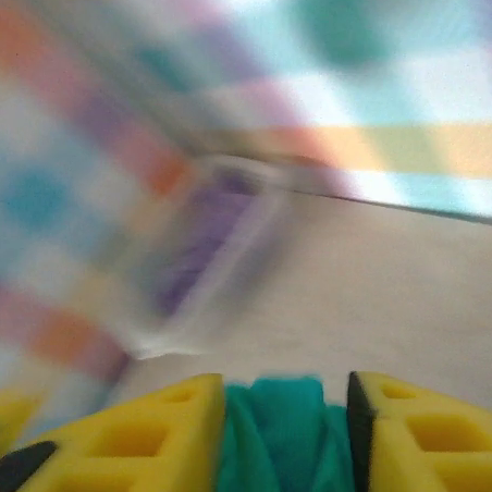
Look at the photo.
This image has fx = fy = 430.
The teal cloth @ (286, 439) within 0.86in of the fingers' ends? yes
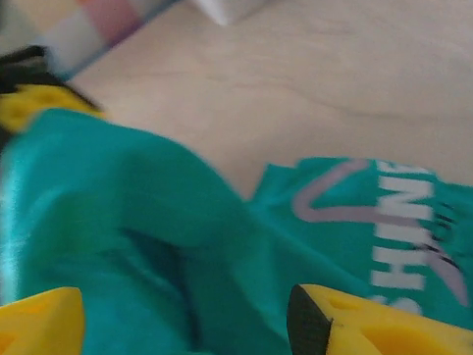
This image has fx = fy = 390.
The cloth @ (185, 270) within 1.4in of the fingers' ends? no
